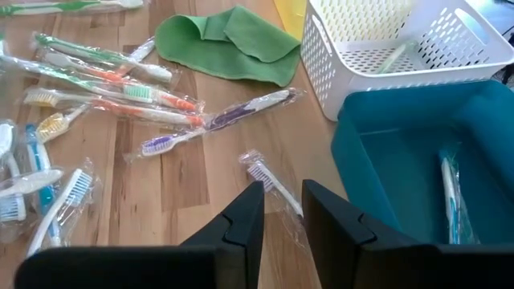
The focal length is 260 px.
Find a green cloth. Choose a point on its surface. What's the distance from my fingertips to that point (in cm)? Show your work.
Where the fingertips would meet: pixel (287, 188), depth ≈ 10.9 cm
Green cloth: pixel (227, 44), depth ≈ 34.4 cm
Forward = object depth − fingertip depth = 34.4 − 10.9 = 23.5 cm
Right of the fingertips ≈ -5.6 cm
Down from the fingertips ≈ -15.0 cm
Straight-line distance = √(forward² + right² + down²) = √(23.5² + (-5.6)² + (-15.0)²) = 28.4 cm
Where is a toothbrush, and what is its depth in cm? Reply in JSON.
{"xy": [77, 187], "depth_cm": 22.0}
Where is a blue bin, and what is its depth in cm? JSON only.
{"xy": [400, 124], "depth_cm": 29.6}
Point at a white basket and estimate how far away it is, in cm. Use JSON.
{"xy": [463, 51], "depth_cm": 30.9}
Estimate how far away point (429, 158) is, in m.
0.286
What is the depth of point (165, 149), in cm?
25.7
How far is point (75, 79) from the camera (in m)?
0.283
